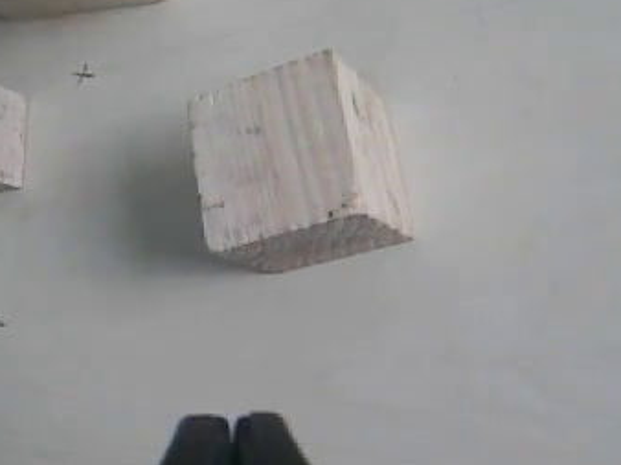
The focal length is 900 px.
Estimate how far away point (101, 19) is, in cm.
36.8
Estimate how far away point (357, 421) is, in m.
0.291
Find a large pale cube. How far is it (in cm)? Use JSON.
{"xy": [300, 179], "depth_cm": 26.0}
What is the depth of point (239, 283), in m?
0.319
